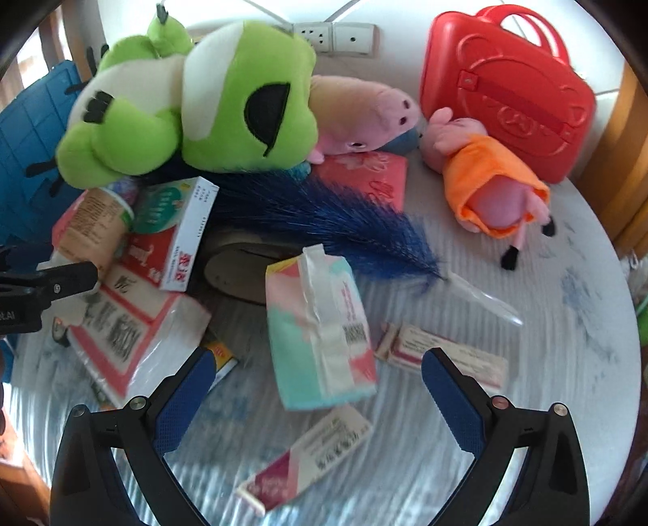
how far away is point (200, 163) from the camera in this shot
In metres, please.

0.132 m.

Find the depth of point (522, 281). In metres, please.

0.201 m.

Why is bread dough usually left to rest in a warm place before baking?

The warmth helps the yeast make gas so that the dough rises.

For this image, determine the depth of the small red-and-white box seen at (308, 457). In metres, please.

0.135 m.

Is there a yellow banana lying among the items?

No, there isn't.

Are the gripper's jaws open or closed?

The gripper's jaws are open.

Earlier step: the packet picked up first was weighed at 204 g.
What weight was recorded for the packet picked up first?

204 g

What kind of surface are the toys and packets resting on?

They are on a round, pale table with a shiny, streaky surface.

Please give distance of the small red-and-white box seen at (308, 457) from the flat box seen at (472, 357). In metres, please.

0.139 m.

